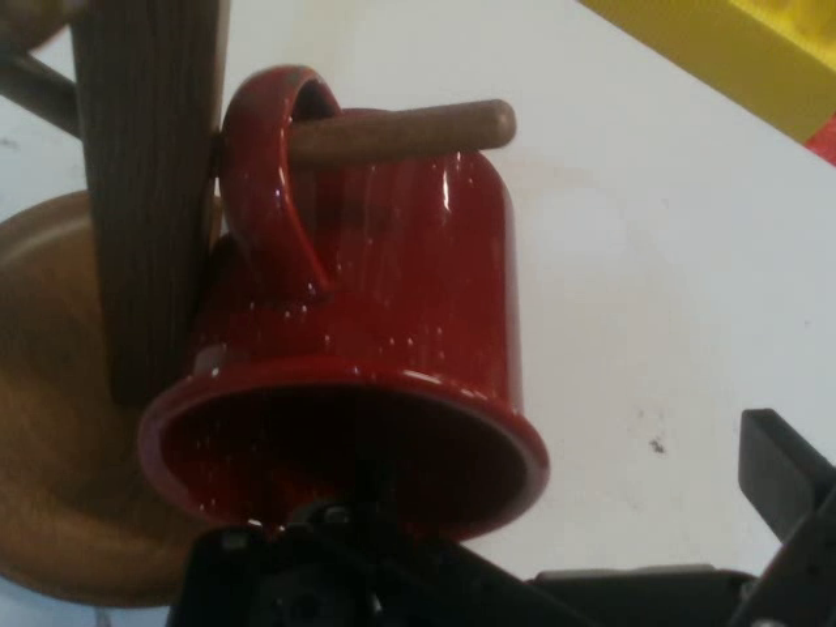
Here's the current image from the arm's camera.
Question: how long is the thing, the peg at (399, 129)
Measure in m.
Answer: 0.044 meters.

